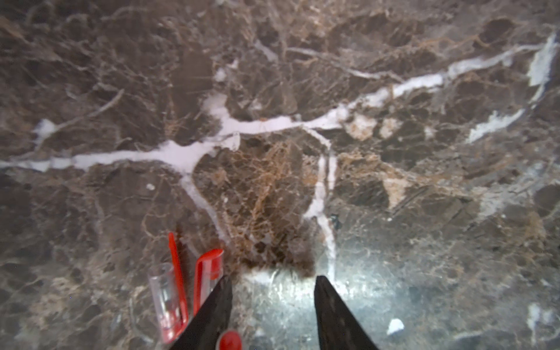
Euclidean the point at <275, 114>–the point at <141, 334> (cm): 12.7
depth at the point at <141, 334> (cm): 10.3
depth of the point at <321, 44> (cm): 8.6
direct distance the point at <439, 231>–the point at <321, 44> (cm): 10.6
